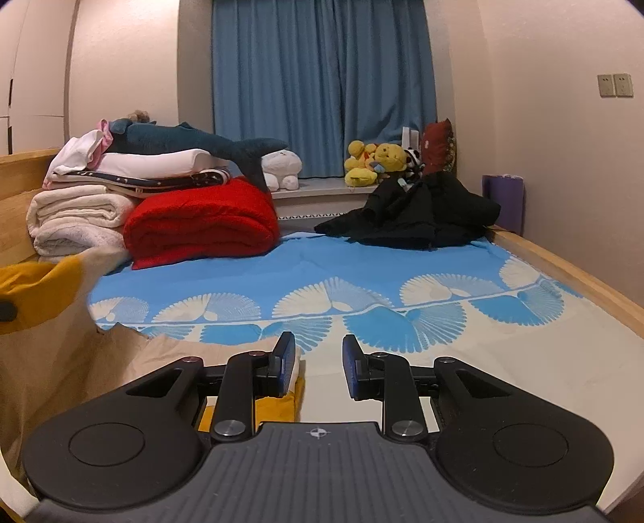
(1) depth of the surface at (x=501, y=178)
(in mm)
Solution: 1188 mm.
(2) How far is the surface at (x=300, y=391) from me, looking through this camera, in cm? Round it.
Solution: 41 cm.
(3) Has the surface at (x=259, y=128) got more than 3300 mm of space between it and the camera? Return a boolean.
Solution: False
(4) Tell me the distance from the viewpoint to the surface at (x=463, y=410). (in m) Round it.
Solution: 0.06 m.
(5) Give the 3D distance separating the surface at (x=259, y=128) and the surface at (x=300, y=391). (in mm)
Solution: 1980 mm.
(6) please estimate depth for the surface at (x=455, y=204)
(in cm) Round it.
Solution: 97 cm.
